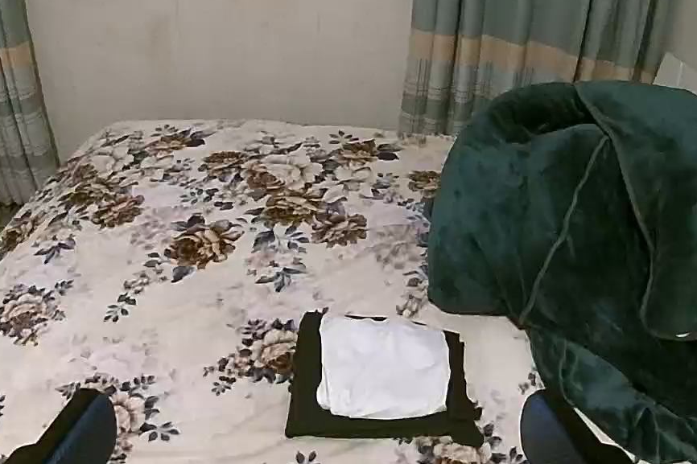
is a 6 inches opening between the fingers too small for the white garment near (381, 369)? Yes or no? yes
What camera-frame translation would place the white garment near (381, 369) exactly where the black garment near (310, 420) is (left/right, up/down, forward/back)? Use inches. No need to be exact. 5 inches left, then 3 inches down, then 1 inch back
